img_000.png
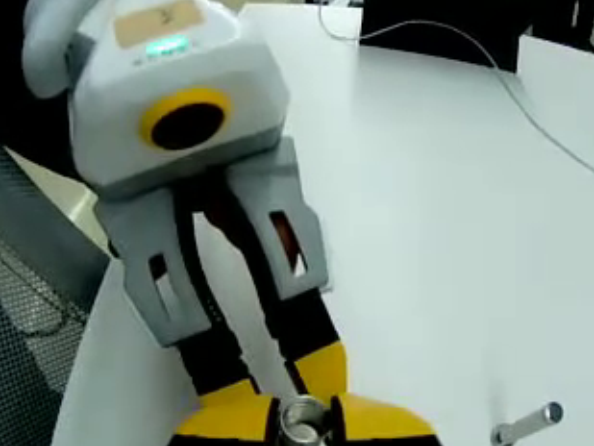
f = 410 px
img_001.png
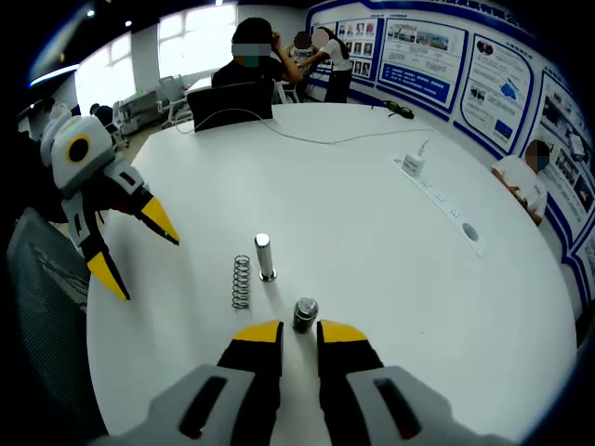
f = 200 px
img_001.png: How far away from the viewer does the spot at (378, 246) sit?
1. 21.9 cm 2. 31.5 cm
1. 21.9 cm
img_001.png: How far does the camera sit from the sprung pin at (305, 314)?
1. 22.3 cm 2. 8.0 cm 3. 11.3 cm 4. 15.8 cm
3. 11.3 cm
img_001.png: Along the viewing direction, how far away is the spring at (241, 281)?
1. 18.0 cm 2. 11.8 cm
1. 18.0 cm
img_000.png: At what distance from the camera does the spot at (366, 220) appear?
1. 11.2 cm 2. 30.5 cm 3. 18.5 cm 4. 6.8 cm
2. 30.5 cm
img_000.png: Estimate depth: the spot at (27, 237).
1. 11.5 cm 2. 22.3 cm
2. 22.3 cm
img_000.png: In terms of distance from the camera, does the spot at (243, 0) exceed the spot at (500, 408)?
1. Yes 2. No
1. Yes
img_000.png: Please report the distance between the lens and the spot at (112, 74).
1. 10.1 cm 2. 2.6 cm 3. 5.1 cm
1. 10.1 cm
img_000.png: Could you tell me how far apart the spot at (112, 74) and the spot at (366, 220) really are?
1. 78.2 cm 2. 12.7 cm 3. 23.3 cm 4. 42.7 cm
3. 23.3 cm
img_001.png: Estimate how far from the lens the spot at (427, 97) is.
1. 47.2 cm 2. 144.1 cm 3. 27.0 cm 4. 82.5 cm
2. 144.1 cm
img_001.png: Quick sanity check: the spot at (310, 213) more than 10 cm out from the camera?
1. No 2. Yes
2. Yes
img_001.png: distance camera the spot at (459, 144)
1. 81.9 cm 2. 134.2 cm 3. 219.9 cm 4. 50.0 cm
2. 134.2 cm
